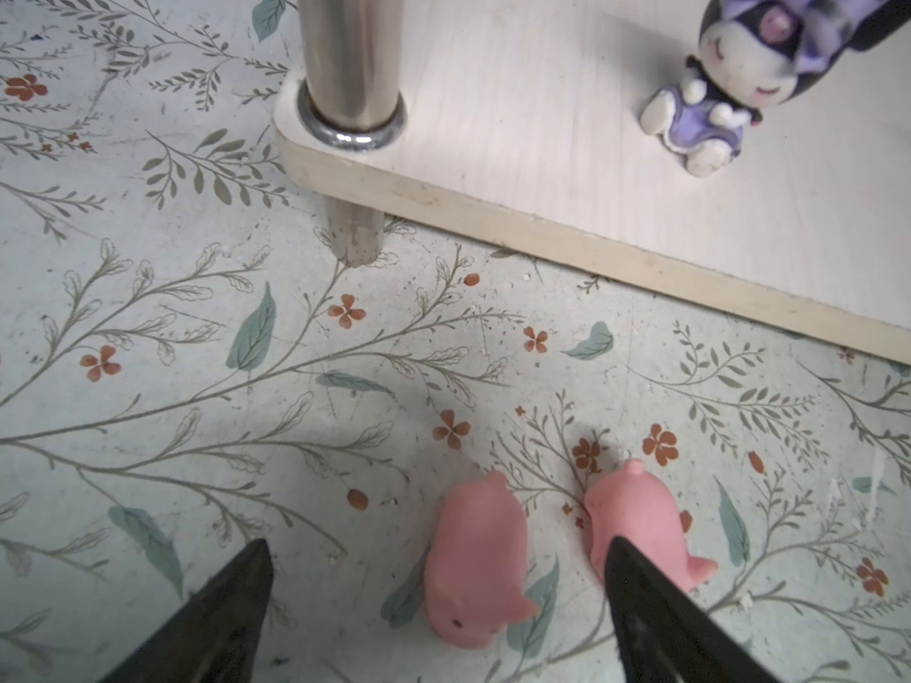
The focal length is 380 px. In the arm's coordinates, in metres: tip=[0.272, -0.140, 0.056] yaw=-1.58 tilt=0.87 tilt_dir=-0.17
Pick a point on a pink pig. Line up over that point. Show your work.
Pink pig: pixel (477, 560)
Going straight down, the gripper lands at: (410, 548)
Error right in the image ~ 0.017 m
Error up in the image ~ -0.002 m
Image right, in the arm's axes = (cos(yaw), sin(yaw)) = (cos(-1.58), sin(-1.58)) = (-0.009, -1.000)
Image up, in the arm's axes = (-sin(yaw), cos(yaw)) = (1.000, -0.009)
Move = error right * image right + error up * image up = 0.017 * (-0.009, -1.000) + (-0.002) * (1.000, -0.009) = (-0.002, -0.017) m
Goal = tip + move = (0.272, -0.140) + (-0.002, -0.017) = (0.270, -0.157) m
Length of the move = sqrt((-0.002)**2 + (-0.017)**2) = 0.017 m
Lined up before the move (within 0.02 m)? 0.017 < 0.02, so yes
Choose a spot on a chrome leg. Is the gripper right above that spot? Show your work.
Chrome leg: pixel (352, 32)
Going straight down, the gripper lands at: (410, 548)
Error right in the image ~ -0.027 m
Error up in the image ~ 0.102 m
Image right, in the arm's axes = (cos(yaw), sin(yaw)) = (cos(-1.58), sin(-1.58)) = (-0.009, -1.000)
Image up, in the arm's axes = (-sin(yaw), cos(yaw)) = (1.000, -0.009)
Move = error right * image right + error up * image up = -0.027 * (-0.009, -1.000) + 0.102 * (1.000, -0.009) = (0.102, 0.026) m
Goal = tip + move = (0.272, -0.140) + (0.102, 0.026) = (0.374, -0.114) m
Length of the move = sqrt(0.102**2 + 0.026**2) = 0.105 m
Lined up (within 0.02 m)? 0.105 >= 0.02, so no
